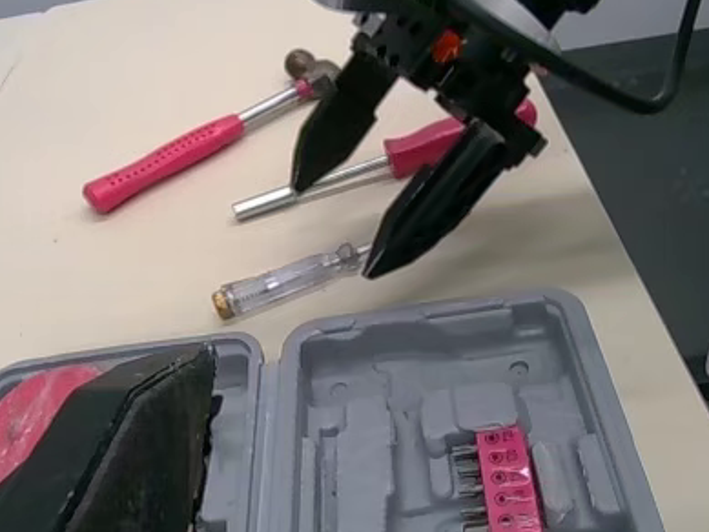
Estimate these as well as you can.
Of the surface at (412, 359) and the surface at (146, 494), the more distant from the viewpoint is the surface at (412, 359).
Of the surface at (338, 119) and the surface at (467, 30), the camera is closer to the surface at (467, 30).
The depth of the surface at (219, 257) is 373 millimeters.
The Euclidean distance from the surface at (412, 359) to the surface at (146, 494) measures 217 millimeters.
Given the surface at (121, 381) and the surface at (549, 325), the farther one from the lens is the surface at (549, 325).
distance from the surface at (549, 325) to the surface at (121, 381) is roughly 224 millimeters
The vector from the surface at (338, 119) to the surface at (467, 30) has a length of 94 millimeters.
